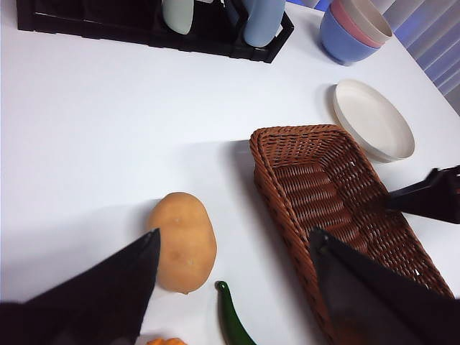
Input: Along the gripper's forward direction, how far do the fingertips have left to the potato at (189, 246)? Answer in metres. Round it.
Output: 0.12 metres.
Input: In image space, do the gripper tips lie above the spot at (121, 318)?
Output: Yes.
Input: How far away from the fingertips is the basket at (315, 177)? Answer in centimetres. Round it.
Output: 37 centimetres.
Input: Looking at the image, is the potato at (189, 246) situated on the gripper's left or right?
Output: Left.
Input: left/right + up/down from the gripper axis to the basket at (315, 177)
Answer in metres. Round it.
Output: 0.12 metres right and 0.10 metres down.
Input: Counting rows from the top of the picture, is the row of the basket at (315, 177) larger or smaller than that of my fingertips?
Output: Smaller.
